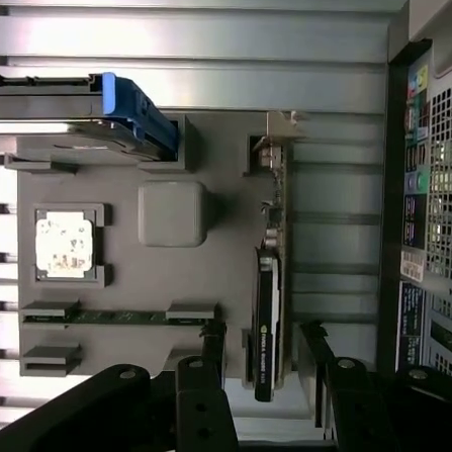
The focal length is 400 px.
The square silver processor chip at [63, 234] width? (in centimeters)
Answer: 4.4
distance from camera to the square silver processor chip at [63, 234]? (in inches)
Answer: 11.8
